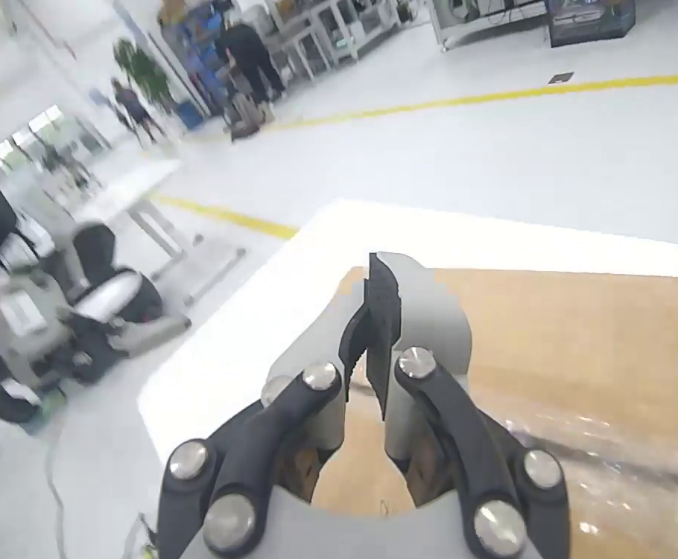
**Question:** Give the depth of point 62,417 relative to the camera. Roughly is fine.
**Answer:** Looks like 1.97 meters.

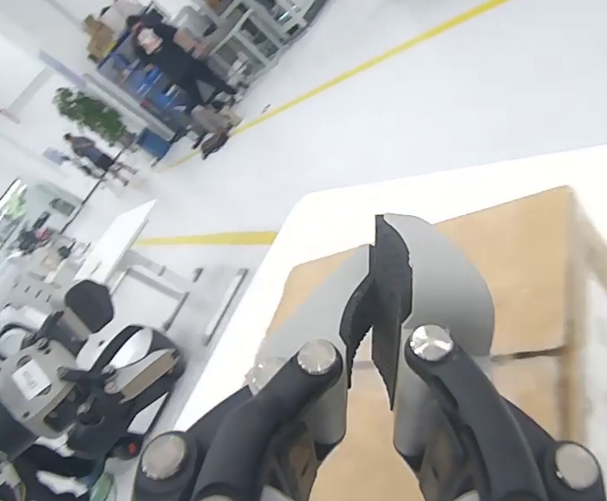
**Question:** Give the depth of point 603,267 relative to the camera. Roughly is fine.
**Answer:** Looks like 0.26 meters.

